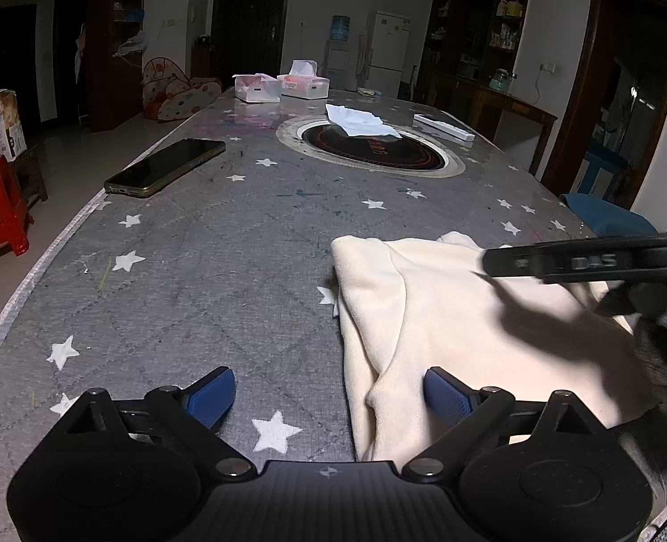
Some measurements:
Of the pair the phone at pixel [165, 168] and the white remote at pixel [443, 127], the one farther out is the white remote.
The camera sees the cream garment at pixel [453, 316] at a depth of 0.178 meters.
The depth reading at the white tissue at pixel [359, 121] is 0.606 meters.
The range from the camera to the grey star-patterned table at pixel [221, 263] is 0.228 meters.
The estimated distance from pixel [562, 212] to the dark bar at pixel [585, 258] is 0.410 meters.
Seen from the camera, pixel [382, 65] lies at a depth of 3.839 meters.
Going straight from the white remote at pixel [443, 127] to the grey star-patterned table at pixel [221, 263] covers 0.663 meters.
